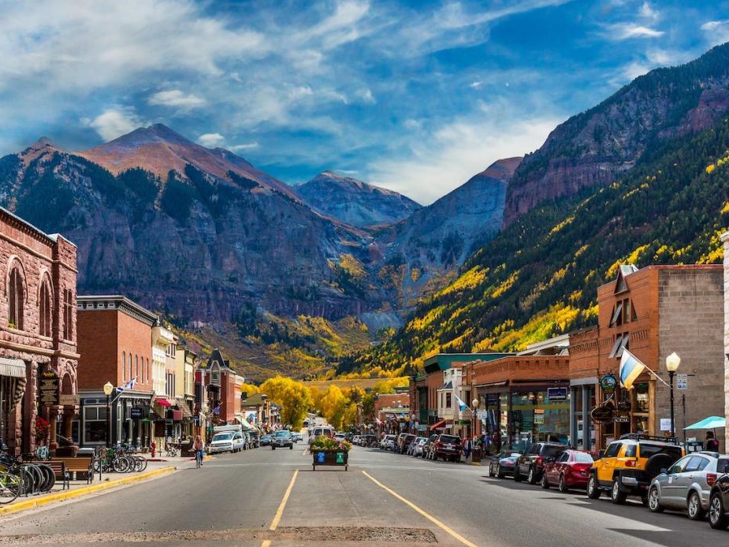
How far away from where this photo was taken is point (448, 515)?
25161 mm

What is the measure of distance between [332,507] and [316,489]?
300 inches

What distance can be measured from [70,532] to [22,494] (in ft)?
34.3

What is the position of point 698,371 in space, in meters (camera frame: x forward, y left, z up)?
(52.16, -16.64, -4.89)

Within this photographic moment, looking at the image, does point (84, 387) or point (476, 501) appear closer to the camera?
point (476, 501)

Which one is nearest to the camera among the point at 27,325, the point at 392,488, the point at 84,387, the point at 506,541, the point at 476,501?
the point at 506,541

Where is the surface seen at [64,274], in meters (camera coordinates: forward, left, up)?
(51.33, 14.73, -0.06)

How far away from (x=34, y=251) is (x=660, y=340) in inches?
1203

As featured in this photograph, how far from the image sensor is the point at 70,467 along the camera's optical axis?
130ft

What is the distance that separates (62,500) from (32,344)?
1551 cm

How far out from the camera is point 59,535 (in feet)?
69.3

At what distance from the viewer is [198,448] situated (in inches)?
2341

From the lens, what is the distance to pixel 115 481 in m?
40.8

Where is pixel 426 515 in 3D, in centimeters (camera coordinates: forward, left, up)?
(2499, -149, -578)

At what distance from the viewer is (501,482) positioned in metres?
44.1

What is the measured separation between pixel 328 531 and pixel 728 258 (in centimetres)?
2816

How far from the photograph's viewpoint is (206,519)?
79.1 ft

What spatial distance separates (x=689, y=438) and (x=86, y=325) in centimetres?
4044

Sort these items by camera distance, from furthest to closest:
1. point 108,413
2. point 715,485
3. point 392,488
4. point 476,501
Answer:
point 108,413 > point 392,488 > point 476,501 > point 715,485

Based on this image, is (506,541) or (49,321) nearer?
(506,541)

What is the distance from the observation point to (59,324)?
163ft

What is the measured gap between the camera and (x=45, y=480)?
33352 millimetres

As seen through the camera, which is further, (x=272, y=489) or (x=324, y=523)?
(x=272, y=489)
